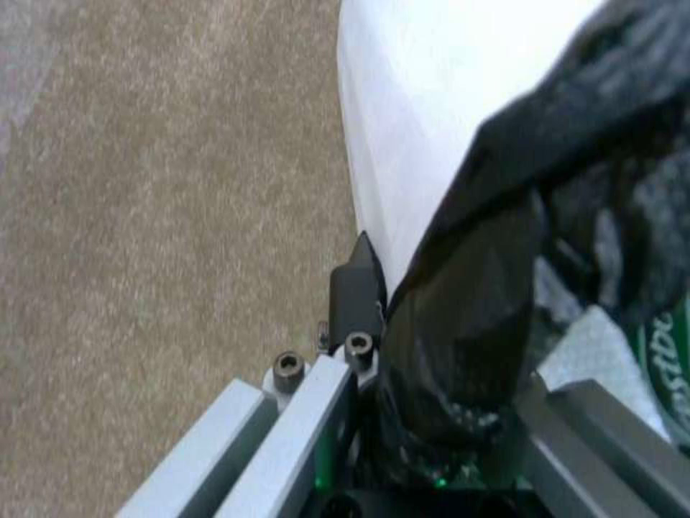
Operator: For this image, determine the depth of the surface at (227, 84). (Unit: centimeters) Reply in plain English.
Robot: The surface at (227, 84) appears at a camera distance of 33.2 cm.
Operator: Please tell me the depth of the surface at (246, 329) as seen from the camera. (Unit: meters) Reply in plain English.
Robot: The distance between the lens and the surface at (246, 329) is 0.316 m.
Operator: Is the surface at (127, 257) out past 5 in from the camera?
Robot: Yes.
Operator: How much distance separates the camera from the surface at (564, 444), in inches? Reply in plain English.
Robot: From the viewpoint of this photo, the surface at (564, 444) is 2.6 in away.
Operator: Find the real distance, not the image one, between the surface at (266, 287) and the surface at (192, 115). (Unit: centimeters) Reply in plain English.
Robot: A straight line from the surface at (266, 287) to the surface at (192, 115) would be 13.4 cm long.
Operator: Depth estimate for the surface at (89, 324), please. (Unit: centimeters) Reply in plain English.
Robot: The estimated depth of the surface at (89, 324) from the camera is 26.8 cm.
